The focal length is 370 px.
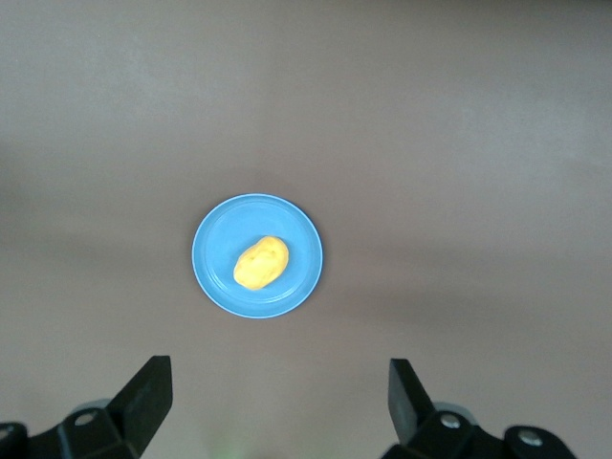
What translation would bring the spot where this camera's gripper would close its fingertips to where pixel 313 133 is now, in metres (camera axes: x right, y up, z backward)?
(0.018, 0.204, -0.385)

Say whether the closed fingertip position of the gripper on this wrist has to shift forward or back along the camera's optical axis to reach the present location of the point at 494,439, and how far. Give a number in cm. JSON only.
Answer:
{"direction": "back", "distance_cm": 5.9}

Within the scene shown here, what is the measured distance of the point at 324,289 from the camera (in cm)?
60.3

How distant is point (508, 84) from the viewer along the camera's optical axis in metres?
0.537

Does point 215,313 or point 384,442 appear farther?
point 384,442

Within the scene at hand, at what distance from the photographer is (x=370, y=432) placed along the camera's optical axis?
665 millimetres

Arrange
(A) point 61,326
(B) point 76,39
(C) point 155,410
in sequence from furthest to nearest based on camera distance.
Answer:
(A) point 61,326
(B) point 76,39
(C) point 155,410

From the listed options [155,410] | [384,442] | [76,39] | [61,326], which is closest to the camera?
[155,410]

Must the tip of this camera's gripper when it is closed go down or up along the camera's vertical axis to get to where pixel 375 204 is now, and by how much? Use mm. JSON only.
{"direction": "up", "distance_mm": 101}

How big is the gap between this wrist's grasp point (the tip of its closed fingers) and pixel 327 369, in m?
0.506

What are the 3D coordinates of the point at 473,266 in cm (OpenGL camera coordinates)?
(26.7, -5.7, -59.6)

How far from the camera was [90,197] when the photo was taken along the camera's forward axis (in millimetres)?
564

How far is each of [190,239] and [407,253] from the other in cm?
34.5

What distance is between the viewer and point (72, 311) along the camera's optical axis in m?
0.604

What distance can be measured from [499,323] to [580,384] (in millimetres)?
193

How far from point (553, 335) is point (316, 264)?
16.71 inches

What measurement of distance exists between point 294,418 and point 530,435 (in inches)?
24.90

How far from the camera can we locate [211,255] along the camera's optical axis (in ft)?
1.902

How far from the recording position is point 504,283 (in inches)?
23.72

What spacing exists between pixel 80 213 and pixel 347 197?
0.414 m

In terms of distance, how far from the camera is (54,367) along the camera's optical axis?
62.6cm

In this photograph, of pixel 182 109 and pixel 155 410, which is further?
pixel 182 109

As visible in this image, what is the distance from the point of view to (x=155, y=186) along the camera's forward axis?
56.3cm

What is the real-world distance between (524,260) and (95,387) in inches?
29.73

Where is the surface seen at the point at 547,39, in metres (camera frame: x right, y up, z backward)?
(0.342, 0.274, -0.524)

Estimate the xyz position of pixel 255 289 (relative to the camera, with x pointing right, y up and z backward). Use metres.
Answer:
(-0.079, -0.088, -0.560)
